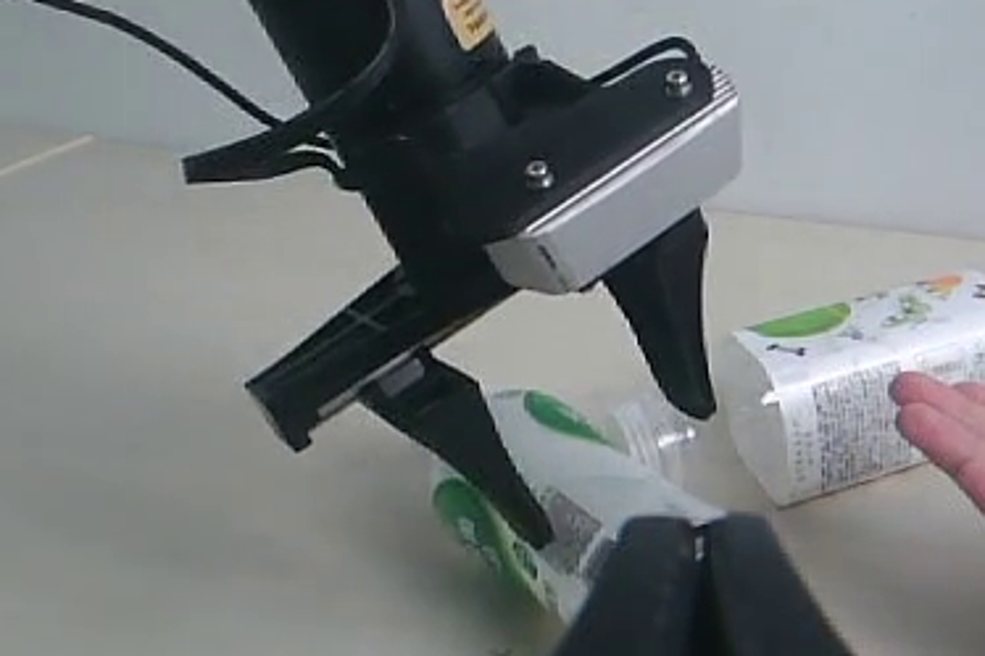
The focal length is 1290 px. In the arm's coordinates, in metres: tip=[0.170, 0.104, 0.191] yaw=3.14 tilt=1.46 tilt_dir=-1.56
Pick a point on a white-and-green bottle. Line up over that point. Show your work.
White-and-green bottle: at (601, 486)
Where the gripper would land: below the picture
Offset right in the picture ≈ -0.049 m
Offset up in the picture ≈ 0.257 m
Picture right, in the arm's axes = (cos(yaw), sin(yaw)) = (cos(3.14), sin(3.14)) = (-1.000, 0.002)
Picture up, in the arm's axes = (-sin(yaw), cos(yaw)) = (-0.002, -1.000)
Move = offset right × picture right + offset up × picture up = -0.049 × (-1.000, 0.002) + 0.257 × (-0.002, -1.000) = (0.048, -0.257) m
Target = tip + move = (0.170, 0.104) + (0.048, -0.257) = (0.218, -0.153) m
Length of the move = √(0.048² + (-0.257)²) = 0.261 m
Lined up before the move (within 0.02 m)? 0.261 ≥ 0.02, so no
